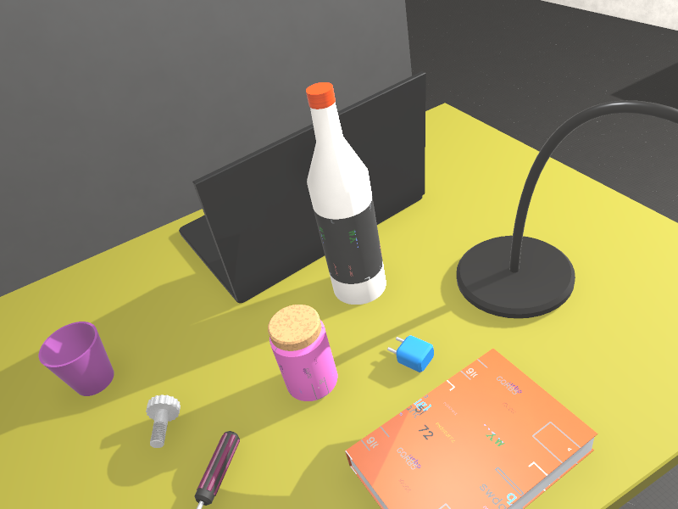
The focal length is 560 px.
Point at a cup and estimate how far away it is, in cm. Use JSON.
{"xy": [83, 369], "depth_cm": 70.1}
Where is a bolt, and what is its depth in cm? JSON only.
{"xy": [161, 416], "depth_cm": 66.2}
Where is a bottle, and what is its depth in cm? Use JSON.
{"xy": [343, 205], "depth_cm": 67.2}
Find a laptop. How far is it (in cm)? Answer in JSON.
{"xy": [277, 199], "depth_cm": 74.7}
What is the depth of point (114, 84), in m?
0.98
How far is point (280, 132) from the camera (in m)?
1.19
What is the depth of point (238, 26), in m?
1.03
